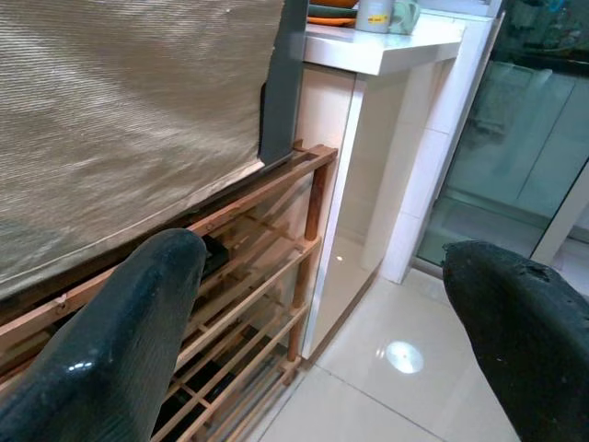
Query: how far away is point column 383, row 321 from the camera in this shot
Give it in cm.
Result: 108.1 cm.
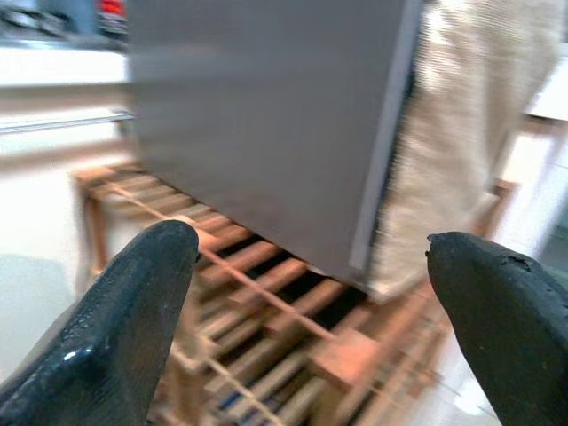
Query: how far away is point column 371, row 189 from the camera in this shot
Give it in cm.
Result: 33.9 cm.
